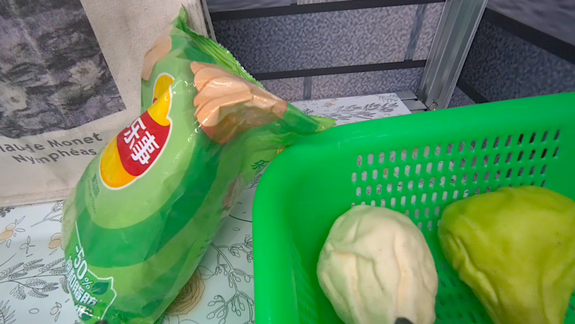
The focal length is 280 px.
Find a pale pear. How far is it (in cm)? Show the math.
Location: (377, 273)
Endpoints: (344, 322), (436, 275)
Apparent span = sqrt((436 - 344)**2 + (322 - 275)**2) = 103 px
Physical span ~ 5.3 cm
Depth = focal length * physical span / apparent span = 280 * 5.3 / 103 = 14.4 cm
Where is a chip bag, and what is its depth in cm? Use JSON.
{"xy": [145, 203], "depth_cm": 15.2}
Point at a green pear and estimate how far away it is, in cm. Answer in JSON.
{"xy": [514, 255], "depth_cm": 15.1}
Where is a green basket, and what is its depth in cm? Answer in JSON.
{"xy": [408, 124], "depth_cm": 17.3}
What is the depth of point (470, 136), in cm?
17.1
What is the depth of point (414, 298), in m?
0.14
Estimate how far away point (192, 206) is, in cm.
16.2
